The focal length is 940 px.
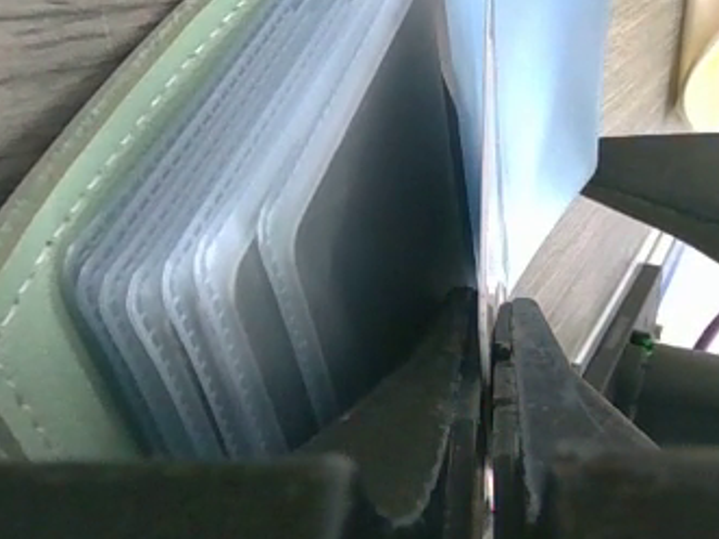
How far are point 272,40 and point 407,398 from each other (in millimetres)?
40

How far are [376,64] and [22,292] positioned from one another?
47 mm

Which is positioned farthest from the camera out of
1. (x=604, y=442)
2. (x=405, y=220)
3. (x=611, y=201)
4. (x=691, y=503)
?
(x=611, y=201)

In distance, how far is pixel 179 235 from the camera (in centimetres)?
8.2

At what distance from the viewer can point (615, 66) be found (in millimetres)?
322

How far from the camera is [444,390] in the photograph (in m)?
0.10

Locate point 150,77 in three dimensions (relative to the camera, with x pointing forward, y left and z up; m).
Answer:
(0.092, 0.019, 0.018)

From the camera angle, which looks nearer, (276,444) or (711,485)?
(711,485)

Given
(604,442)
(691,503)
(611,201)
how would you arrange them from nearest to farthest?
(691,503)
(604,442)
(611,201)

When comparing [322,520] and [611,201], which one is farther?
[611,201]

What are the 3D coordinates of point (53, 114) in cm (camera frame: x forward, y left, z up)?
(8.6, 2.6, 1.4)

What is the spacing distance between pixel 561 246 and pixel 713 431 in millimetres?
138

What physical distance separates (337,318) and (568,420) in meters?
0.03

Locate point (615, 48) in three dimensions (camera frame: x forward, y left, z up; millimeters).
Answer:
(316, -90, 77)

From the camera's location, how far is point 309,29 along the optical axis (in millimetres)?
103

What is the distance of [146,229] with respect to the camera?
82 mm

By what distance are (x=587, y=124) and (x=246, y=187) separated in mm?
129

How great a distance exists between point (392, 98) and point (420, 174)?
0.58 inches

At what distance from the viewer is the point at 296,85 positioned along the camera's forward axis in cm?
9.6

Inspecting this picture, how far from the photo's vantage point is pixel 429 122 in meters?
0.12

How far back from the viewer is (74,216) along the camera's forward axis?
8.1 cm

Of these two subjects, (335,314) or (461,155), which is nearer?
(335,314)

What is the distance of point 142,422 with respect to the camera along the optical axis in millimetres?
90
